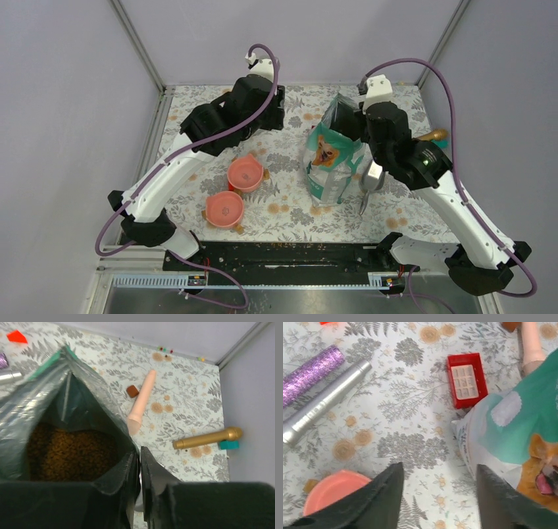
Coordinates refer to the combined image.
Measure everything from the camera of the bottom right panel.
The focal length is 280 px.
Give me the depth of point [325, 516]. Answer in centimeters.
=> roughly 8.1 centimeters
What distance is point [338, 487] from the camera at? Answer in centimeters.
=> roughly 48.2 centimeters
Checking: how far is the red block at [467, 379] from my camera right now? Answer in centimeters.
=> roughly 56.4 centimeters
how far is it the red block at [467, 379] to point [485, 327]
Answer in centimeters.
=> roughly 13.2 centimeters
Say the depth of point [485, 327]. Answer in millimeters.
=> roughly 599 millimeters
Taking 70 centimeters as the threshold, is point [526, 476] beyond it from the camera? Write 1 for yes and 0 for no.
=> 0
